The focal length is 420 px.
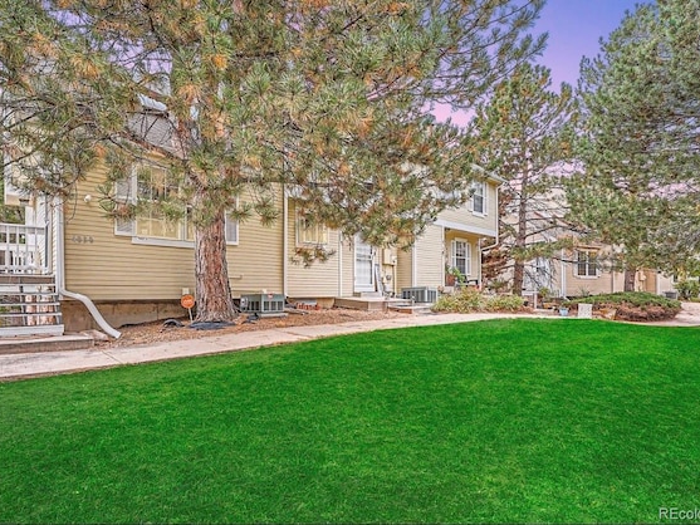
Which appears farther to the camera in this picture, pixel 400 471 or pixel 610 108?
pixel 610 108

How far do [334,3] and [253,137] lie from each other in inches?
86.7

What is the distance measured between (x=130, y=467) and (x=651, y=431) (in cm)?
333

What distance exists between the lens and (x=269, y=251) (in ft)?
32.7

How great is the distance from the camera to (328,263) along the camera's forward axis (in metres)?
11.3

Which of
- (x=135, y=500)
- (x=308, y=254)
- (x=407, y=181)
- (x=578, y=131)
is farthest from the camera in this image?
(x=578, y=131)

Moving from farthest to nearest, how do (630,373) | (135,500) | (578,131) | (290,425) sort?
(578,131), (630,373), (290,425), (135,500)

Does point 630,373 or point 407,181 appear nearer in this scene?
point 630,373

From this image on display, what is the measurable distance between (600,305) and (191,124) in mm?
11418

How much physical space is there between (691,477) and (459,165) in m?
5.34

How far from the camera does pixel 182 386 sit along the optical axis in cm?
363

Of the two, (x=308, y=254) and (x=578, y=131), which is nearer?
(x=308, y=254)

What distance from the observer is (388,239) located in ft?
23.8

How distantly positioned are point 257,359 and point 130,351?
6.05ft

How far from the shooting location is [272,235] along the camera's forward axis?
10.1m

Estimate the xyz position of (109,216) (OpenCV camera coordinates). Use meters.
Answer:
(-3.51, -0.67, 5.96)

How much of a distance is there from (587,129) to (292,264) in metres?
7.18

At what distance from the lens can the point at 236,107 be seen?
3.96 meters

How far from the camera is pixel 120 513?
185 cm

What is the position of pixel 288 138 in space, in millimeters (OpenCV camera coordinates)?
(-723, -1444, 4830)

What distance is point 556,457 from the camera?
2473 millimetres

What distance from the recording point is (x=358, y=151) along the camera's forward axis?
5921 mm

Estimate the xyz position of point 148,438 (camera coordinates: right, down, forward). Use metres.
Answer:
(-1.27, 1.11, 2.58)
